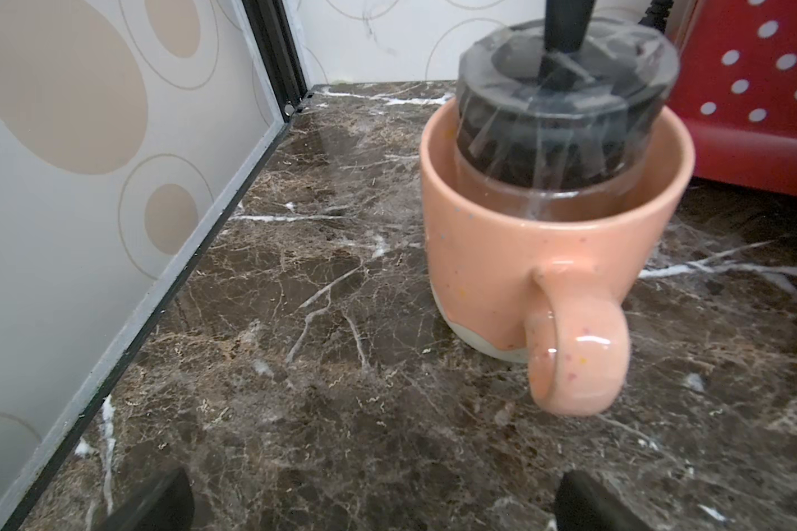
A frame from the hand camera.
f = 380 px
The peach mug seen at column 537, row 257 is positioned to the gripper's right.
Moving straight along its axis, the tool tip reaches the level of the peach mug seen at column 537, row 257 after 43 mm.
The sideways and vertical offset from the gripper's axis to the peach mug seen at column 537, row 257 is 50 mm right and 41 mm up.
